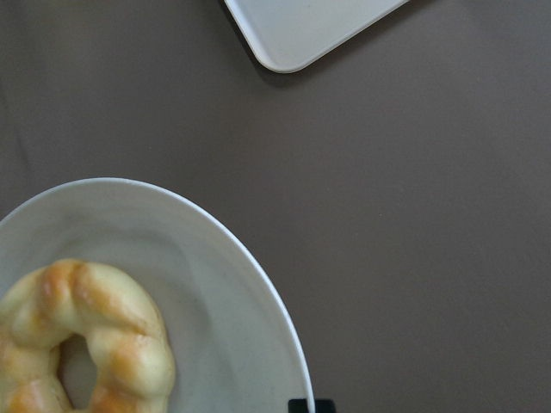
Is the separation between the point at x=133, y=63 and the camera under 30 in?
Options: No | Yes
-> Yes
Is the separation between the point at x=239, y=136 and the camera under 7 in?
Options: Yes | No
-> No
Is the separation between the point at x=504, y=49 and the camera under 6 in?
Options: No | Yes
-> No
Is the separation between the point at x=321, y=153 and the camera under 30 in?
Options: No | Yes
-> Yes
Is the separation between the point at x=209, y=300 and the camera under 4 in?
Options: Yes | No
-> No
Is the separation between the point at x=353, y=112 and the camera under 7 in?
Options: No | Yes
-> No
